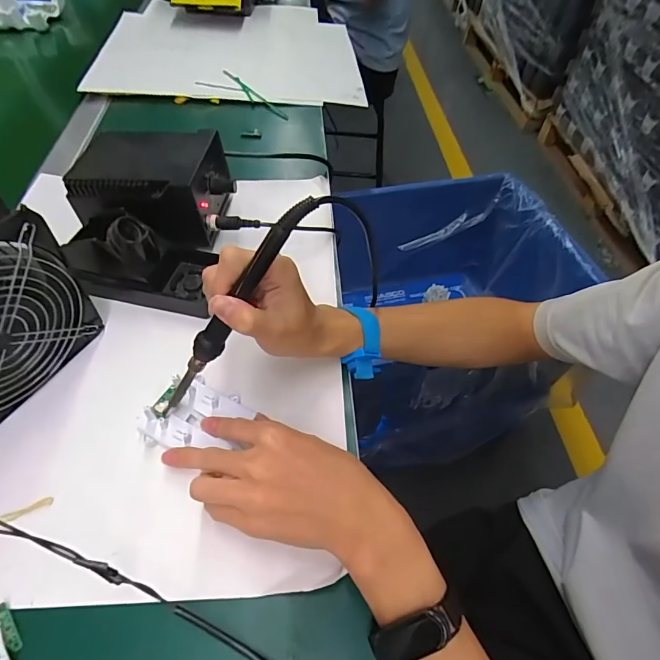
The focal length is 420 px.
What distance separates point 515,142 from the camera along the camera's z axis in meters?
1.73

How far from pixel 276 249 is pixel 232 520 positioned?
184mm

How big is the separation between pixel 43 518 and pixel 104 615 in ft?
0.33

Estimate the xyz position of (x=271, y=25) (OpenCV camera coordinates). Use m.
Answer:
(-0.126, -0.651, 0.889)

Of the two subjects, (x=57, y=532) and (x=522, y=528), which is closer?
(x=57, y=532)

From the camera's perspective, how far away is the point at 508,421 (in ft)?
2.75

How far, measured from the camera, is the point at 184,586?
0.941 ft

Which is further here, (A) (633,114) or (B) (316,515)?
(A) (633,114)

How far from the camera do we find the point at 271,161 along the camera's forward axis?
551 mm

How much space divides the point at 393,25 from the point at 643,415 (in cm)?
113.1

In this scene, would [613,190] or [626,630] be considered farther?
[613,190]

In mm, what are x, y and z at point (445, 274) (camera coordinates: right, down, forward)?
(290, -141, 1048)

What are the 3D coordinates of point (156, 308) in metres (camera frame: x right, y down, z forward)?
(-0.178, -0.022, 0.427)

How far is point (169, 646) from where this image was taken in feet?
0.88

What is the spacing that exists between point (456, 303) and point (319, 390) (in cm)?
17.2

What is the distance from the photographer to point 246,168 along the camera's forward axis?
0.55 m

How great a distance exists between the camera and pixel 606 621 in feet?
1.15

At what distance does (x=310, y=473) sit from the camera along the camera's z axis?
0.28 m

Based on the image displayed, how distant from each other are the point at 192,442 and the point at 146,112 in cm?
57.8

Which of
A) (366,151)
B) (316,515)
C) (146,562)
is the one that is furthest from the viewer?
(366,151)

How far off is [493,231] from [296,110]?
511mm

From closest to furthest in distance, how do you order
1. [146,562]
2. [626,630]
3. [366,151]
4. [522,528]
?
1. [146,562]
2. [626,630]
3. [522,528]
4. [366,151]

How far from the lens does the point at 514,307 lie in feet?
1.45
